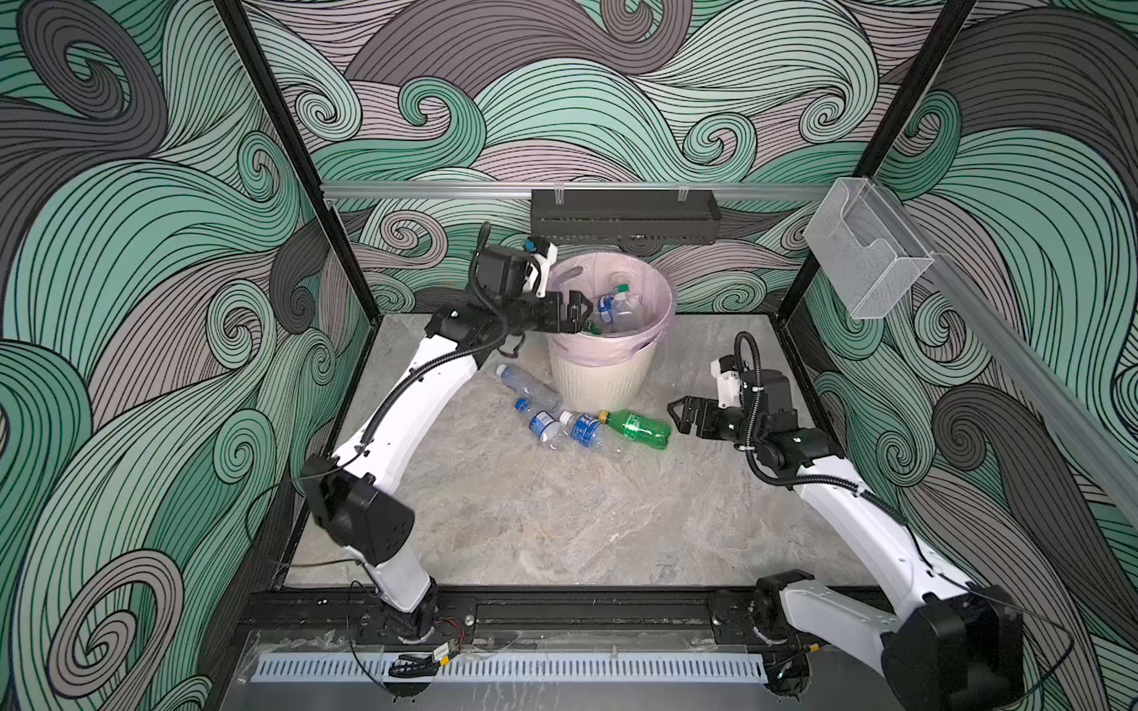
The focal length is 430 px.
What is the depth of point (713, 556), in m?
0.82
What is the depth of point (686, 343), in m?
1.17
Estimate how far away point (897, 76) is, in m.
0.80
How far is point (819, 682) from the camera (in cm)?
70.3
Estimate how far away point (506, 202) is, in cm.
100.7
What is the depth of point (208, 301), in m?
0.69
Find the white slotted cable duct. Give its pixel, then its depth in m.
(524, 666), 0.711 m
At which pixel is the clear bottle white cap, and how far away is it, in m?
(526, 386), 1.025 m
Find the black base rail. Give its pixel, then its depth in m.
(510, 618), 0.761 m
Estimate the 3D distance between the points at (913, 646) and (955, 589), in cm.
6.7
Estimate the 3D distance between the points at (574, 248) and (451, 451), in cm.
57.0
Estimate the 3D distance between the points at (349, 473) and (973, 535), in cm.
95.3
